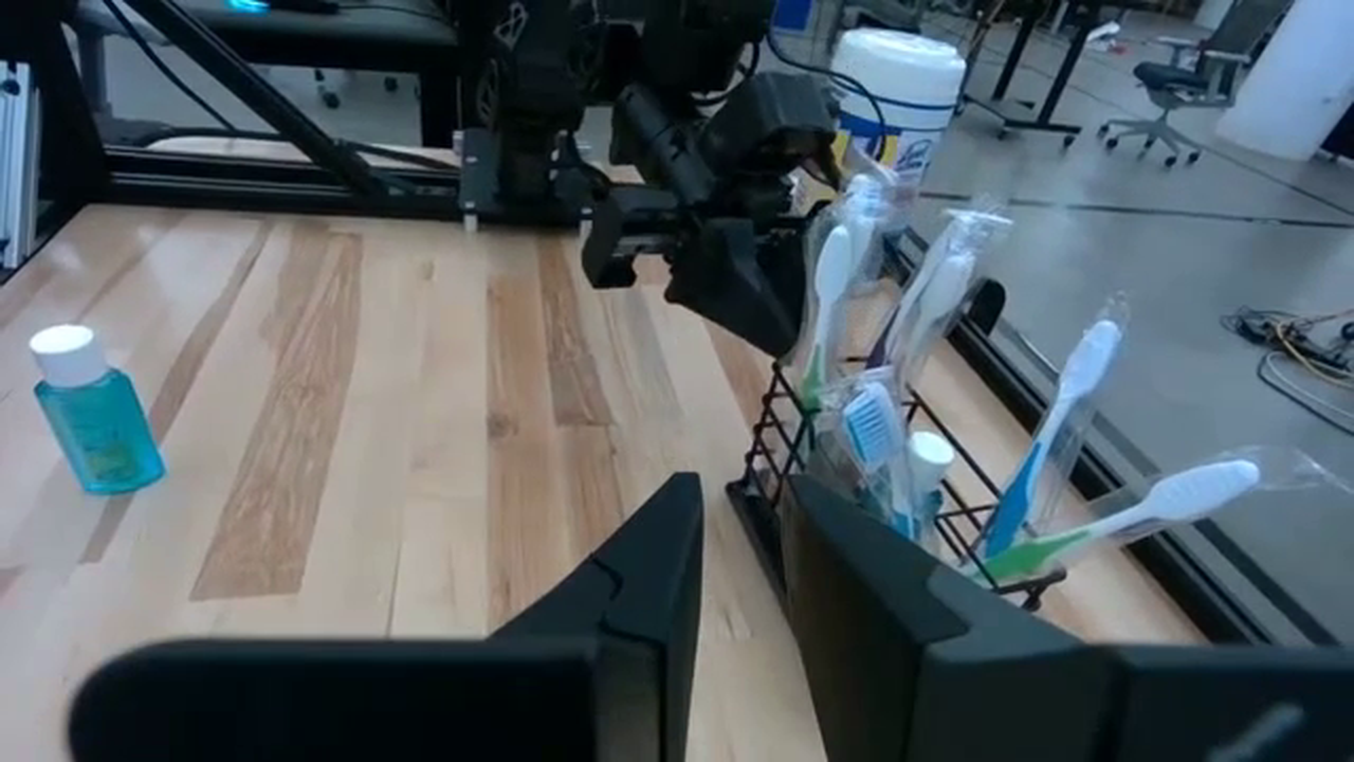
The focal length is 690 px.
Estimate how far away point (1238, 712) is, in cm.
3.6
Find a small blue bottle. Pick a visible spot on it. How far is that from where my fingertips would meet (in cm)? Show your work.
Where the fingertips would meet: at (743, 501), depth ≈ 10.9 cm
Small blue bottle: at (87, 394), depth ≈ 31.8 cm
Forward = object depth - fingertip depth = 31.8 - 10.9 = 20.9 cm
Right of the fingertips ≈ -28.6 cm
Down from the fingertips ≈ -1.4 cm
Straight-line distance = √(forward² + right² + down²) = √(20.9² + (-28.6)² + (-1.4)²) = 35.5 cm
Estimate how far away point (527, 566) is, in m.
0.361
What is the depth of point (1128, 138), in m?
4.957
